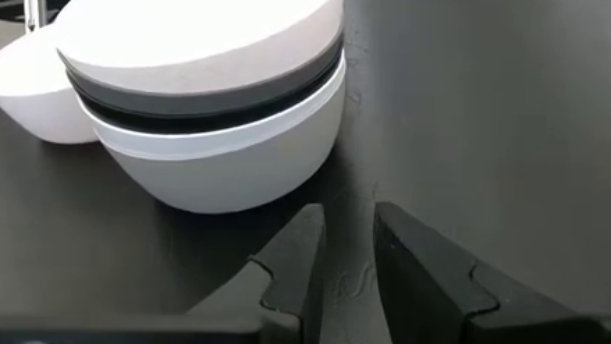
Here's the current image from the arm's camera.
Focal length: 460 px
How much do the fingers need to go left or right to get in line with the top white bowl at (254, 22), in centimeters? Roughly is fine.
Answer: Left by 3 cm
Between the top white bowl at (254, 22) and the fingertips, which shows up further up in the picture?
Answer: The top white bowl at (254, 22)
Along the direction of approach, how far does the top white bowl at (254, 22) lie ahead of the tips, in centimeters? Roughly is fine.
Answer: 11 cm
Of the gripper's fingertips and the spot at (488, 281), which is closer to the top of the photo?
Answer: The gripper's fingertips
